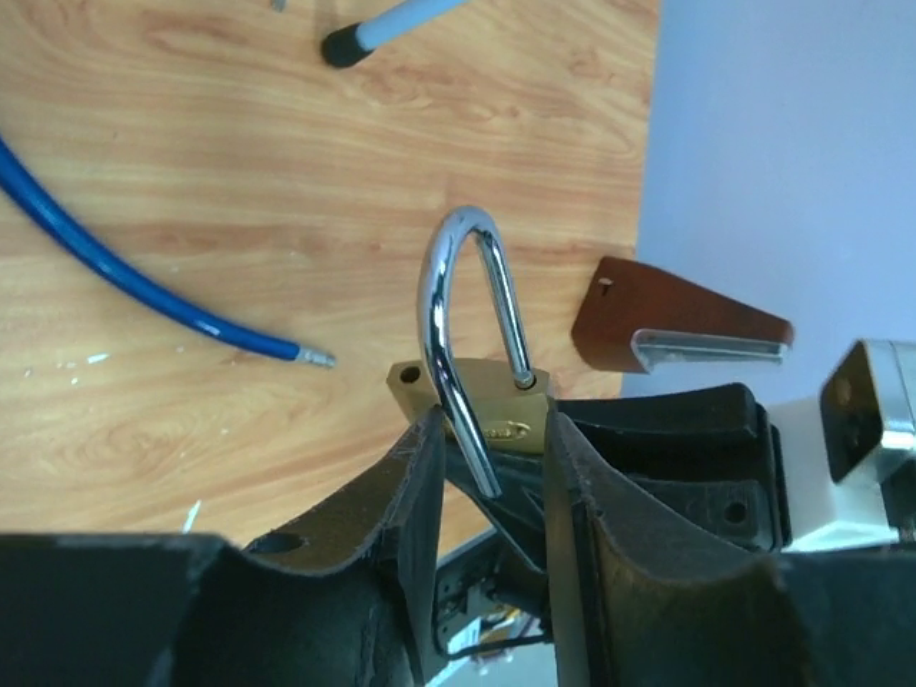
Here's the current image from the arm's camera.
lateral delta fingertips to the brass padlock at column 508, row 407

0.4 cm to the right

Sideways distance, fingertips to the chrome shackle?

0.8 cm to the left

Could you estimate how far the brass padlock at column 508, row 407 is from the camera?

approximately 20.5 cm

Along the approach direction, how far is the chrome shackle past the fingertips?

approximately 0.9 cm

